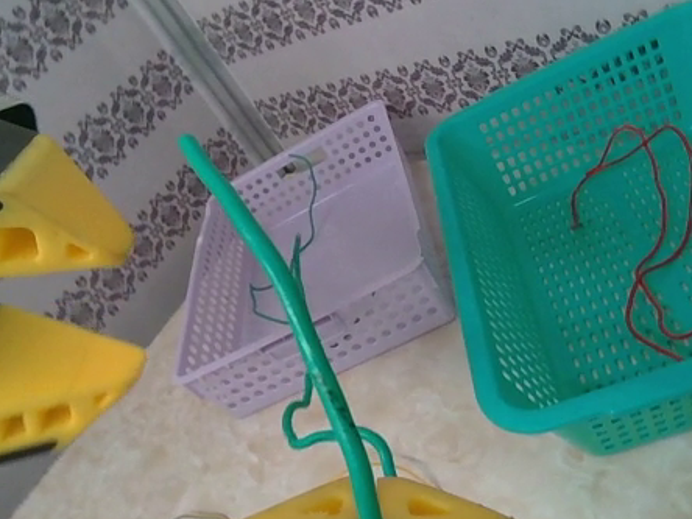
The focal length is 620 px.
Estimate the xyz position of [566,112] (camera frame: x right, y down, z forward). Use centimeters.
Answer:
(19.9, -13.2, 54.7)

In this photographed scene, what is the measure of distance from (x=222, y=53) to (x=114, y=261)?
765mm

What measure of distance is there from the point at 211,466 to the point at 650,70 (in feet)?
1.724

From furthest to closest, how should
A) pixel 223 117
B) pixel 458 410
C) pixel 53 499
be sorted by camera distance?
pixel 223 117 > pixel 53 499 > pixel 458 410

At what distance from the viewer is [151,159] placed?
85.3 cm

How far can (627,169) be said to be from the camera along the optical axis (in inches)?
21.36

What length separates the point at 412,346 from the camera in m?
0.536

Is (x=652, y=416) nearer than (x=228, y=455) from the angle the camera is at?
Yes

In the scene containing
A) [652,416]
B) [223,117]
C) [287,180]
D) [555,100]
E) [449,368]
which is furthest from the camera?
[223,117]

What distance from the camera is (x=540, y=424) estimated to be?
0.975ft

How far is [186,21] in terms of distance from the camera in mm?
849

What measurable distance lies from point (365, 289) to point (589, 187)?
23.6 centimetres

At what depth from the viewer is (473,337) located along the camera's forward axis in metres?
0.361

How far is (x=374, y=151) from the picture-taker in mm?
772

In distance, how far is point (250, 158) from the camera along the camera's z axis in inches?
38.01

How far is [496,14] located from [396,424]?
40.9 cm

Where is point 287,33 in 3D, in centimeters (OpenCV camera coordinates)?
(-7.2, -28.2, 77.7)

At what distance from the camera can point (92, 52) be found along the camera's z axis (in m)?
0.790

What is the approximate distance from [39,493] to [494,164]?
0.599m

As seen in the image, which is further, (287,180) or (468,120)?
(287,180)

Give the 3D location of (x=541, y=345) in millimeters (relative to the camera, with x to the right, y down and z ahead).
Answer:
(145, 64, 446)

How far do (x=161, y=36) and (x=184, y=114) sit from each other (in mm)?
106

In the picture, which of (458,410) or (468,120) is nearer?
(458,410)
